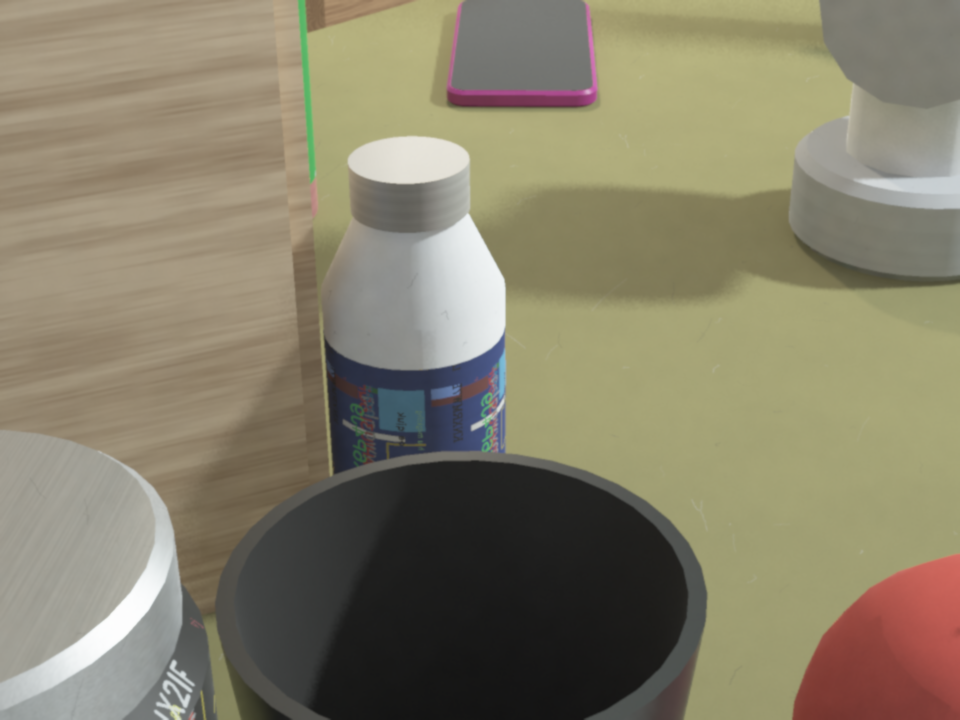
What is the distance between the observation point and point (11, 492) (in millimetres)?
206

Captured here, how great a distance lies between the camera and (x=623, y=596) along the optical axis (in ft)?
0.913

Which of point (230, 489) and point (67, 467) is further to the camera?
point (230, 489)

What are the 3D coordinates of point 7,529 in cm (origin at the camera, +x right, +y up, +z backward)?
(-6.0, -2.1, -19.9)

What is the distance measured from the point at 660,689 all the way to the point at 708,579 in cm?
19.9

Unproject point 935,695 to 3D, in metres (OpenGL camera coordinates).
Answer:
(0.082, -0.061, -0.285)

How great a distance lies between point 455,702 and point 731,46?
0.573m

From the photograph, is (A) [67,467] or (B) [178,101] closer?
(A) [67,467]

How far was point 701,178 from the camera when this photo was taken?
66.4 cm

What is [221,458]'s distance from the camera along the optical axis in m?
0.395

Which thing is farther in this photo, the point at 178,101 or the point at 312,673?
the point at 178,101

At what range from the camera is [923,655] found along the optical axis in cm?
29.1

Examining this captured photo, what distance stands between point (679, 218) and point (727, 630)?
256mm

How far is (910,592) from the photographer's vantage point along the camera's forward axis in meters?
0.307

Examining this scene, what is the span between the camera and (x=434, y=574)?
29.3 cm

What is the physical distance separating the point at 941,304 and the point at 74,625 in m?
0.439

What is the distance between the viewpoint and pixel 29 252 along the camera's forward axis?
1.149ft
